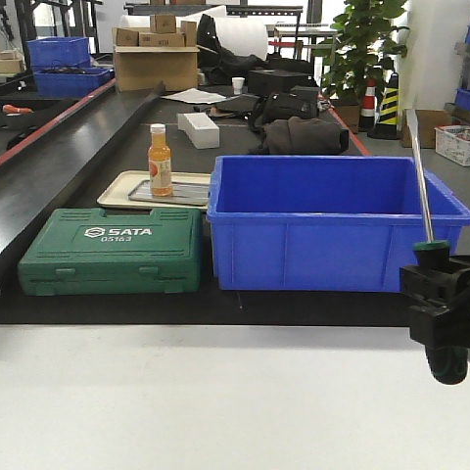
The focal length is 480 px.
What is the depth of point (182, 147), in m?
1.835
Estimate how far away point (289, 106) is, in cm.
202.4
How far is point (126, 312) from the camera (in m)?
0.933
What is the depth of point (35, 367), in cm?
83.0
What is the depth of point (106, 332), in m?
0.909
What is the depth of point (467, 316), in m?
0.282
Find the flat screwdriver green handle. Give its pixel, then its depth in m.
(446, 365), 0.360 m
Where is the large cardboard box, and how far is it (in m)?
(136, 68), 2.703 m
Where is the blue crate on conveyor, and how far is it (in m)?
(78, 83), 2.994 m
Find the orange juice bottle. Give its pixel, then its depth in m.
(159, 155), 1.330 m
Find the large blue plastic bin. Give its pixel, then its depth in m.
(286, 223), 0.869 m
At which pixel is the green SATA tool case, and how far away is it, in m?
(81, 251), 0.960 m
